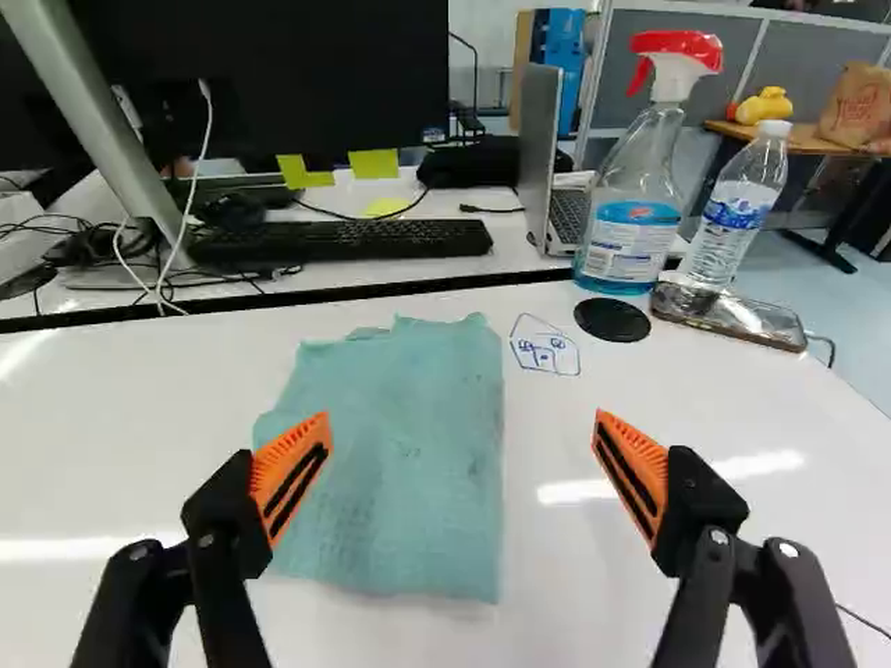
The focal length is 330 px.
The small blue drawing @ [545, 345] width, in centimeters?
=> 7.6 centimeters
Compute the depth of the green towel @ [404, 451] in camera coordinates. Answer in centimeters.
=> 26.5 centimeters
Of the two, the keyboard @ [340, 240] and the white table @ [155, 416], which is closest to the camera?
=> the white table
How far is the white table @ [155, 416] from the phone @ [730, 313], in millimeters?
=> 619 millimeters
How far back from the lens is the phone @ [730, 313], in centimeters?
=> 40.1 centimeters
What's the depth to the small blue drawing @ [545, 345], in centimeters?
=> 37.8 centimeters
